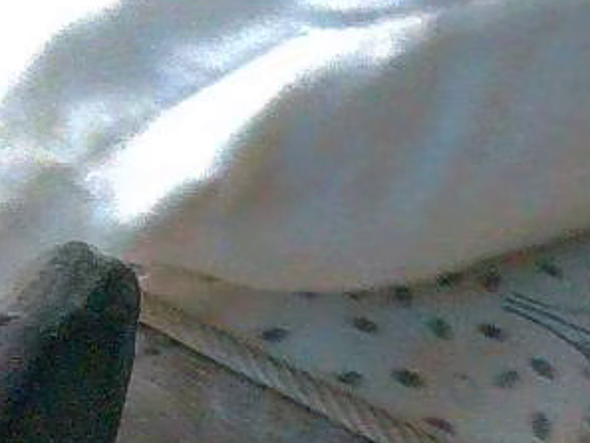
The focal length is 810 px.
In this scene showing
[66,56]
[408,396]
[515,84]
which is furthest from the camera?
[408,396]

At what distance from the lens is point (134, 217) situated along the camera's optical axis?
0.13 metres

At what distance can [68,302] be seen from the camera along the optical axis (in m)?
0.08

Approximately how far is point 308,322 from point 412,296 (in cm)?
3.2

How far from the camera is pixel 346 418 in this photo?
0.21 m

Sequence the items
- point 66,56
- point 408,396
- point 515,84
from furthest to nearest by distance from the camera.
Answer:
point 408,396 → point 515,84 → point 66,56

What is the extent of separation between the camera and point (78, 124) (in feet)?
0.40

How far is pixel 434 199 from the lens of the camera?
0.16 m

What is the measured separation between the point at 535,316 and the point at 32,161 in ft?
0.52

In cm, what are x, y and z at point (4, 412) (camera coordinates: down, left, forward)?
(1.5, 2.3, 6.5)

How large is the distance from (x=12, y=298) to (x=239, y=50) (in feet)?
0.19

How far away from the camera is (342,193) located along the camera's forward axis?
0.478 feet

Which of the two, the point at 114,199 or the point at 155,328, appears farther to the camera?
the point at 155,328

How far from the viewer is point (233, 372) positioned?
0.745ft

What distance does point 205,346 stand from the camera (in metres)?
0.23

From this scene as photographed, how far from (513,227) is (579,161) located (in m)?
0.02

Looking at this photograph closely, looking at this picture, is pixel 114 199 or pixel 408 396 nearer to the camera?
pixel 114 199

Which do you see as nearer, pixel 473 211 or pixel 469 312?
pixel 473 211

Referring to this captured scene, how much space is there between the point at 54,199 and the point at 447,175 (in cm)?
7.3

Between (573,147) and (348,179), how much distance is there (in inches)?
2.22

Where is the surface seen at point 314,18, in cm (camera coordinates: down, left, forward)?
(-3.1, -0.3, 12.6)

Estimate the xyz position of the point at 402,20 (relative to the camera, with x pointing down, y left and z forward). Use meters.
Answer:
(-0.032, -0.017, 0.132)

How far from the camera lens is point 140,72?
123mm
